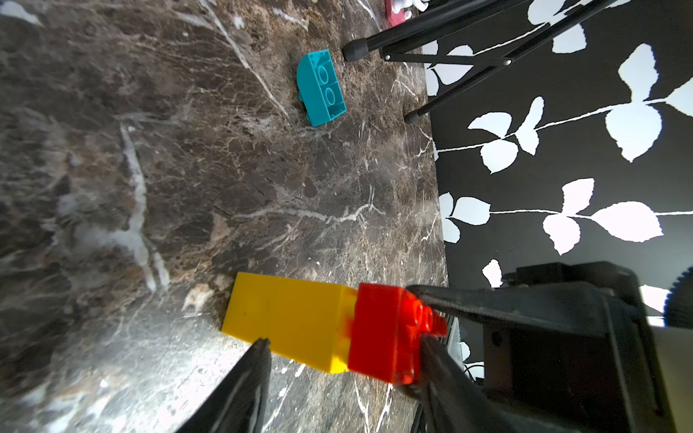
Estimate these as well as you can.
Identify whether the yellow lego brick is left or right of the gripper in the image.
left
From the fingertips, how far forward (along the gripper axis) is the yellow lego brick?
1.7cm
